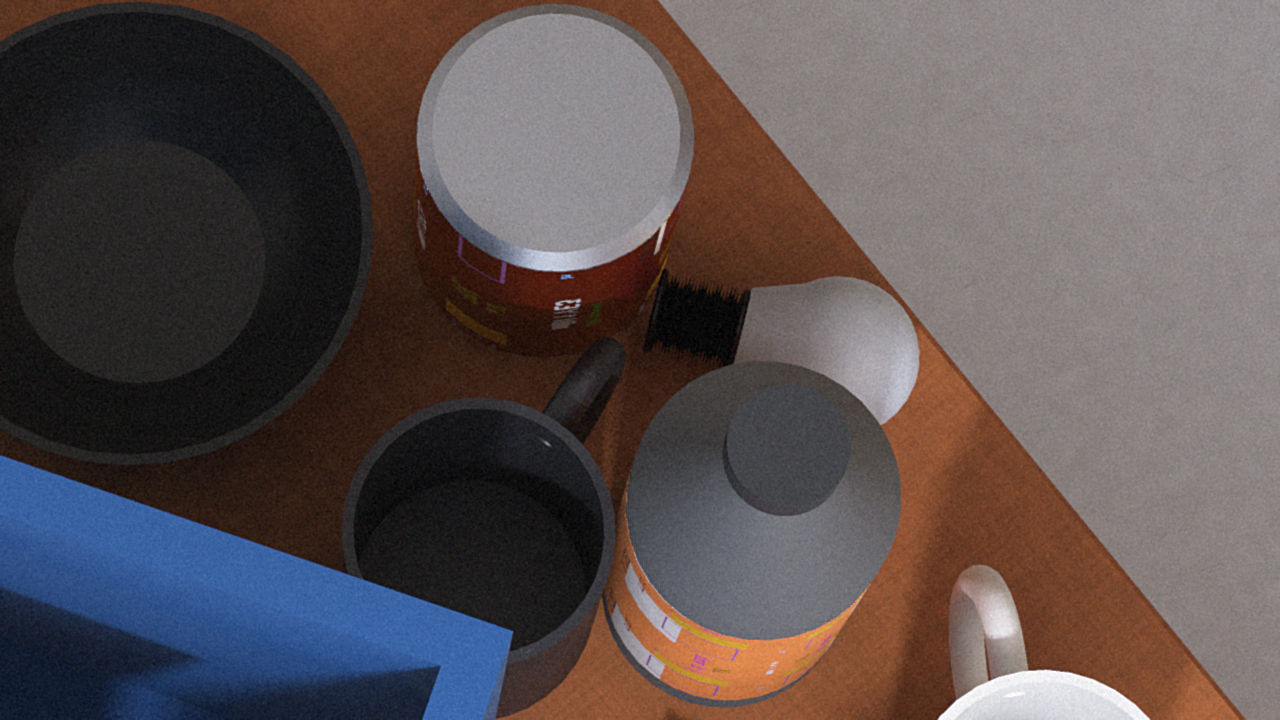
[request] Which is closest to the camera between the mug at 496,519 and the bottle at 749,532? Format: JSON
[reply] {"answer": "bottle"}
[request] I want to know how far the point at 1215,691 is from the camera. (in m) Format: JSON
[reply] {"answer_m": 1.22}
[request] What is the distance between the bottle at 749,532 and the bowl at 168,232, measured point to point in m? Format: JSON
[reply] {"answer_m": 0.25}
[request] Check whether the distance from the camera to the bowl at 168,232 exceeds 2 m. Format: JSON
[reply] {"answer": false}
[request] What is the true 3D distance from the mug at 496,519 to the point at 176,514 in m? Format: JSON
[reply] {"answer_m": 0.09}
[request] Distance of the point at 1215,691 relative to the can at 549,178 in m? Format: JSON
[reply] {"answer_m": 0.25}
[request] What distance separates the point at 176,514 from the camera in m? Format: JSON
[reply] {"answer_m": 1.21}
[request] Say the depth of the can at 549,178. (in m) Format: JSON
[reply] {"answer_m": 1.13}
